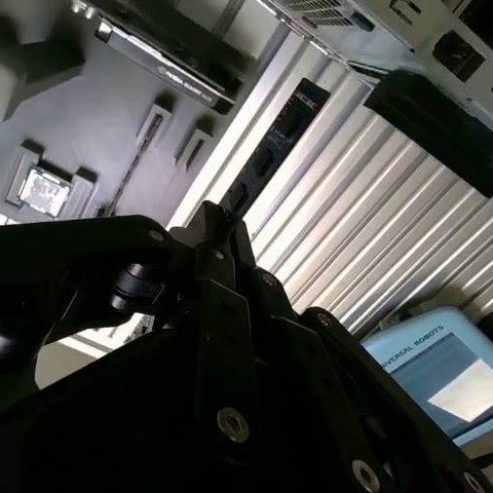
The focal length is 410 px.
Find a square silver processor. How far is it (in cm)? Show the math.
Location: (44, 192)
Edges: (24, 182), (65, 203)
Apparent size = √((65 − 24)² + (203 − 182)²) = 46 px
True size ≈ 3.6 cm
Distance = focal length × true size / apparent size = 410 × 3.6 / 46 = 32.1 cm
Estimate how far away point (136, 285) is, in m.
0.11
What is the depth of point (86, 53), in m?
0.29
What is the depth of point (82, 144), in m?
0.33
